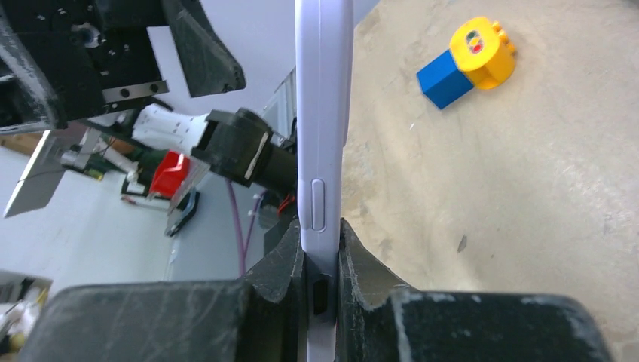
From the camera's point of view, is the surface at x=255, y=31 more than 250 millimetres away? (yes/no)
Yes.
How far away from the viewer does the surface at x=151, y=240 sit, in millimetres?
Approximately 2715 millimetres.
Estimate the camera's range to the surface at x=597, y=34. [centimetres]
Approximately 23.9 centimetres.
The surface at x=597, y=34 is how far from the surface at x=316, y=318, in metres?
Approximately 0.290 metres.
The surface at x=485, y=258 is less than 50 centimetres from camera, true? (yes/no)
Yes.
